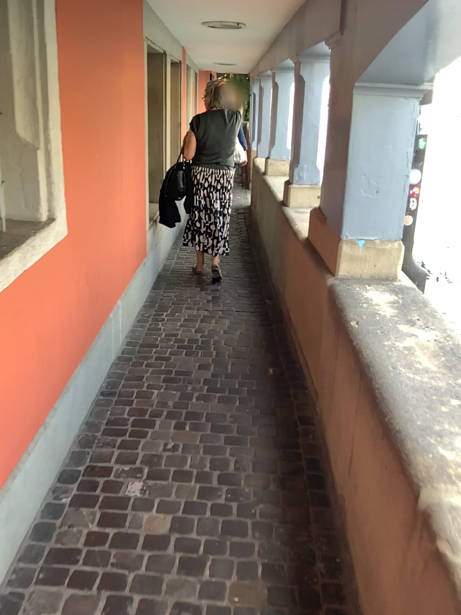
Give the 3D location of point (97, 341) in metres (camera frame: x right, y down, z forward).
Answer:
(-0.69, 0.18, 2.96)

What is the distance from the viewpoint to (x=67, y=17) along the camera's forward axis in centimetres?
229

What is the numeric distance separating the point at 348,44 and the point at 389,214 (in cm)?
77

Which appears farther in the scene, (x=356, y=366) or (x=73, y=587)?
(x=356, y=366)

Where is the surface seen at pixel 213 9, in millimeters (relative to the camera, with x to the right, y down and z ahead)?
(-121, -2147, 4077)

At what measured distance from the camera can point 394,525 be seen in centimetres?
141

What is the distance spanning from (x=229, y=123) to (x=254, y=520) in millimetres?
3403

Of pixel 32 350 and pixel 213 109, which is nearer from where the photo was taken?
pixel 32 350

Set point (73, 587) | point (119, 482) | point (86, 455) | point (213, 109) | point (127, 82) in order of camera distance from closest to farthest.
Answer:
1. point (73, 587)
2. point (119, 482)
3. point (86, 455)
4. point (127, 82)
5. point (213, 109)

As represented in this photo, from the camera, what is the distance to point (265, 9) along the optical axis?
13.2ft

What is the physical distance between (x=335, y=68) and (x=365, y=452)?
167 cm

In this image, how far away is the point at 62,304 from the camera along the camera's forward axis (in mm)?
2322

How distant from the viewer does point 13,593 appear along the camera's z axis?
1754mm

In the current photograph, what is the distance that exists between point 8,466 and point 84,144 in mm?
1488

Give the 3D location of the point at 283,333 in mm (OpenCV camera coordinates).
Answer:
(352, 173, 3793)

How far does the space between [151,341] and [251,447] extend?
1.28m

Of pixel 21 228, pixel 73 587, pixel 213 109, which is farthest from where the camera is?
pixel 213 109

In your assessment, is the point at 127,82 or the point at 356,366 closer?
the point at 356,366

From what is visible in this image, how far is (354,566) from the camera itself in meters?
1.77

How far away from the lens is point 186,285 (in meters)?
4.72

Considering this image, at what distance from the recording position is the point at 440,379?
5.74 ft

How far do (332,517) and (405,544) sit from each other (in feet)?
2.65

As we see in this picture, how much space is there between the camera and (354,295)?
2.44m
